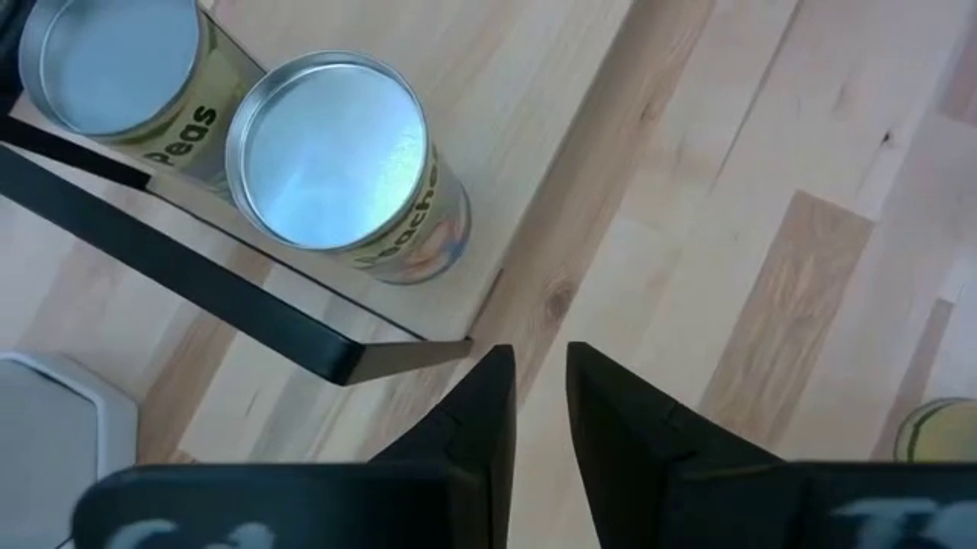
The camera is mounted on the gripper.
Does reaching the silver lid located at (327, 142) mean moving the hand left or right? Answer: left
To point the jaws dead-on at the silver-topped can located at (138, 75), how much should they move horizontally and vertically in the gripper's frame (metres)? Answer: 0.135 metres left; 0.064 metres up
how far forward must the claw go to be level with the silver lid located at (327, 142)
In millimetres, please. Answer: 72 millimetres
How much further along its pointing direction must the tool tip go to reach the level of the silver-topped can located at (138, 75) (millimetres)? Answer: 89 millimetres
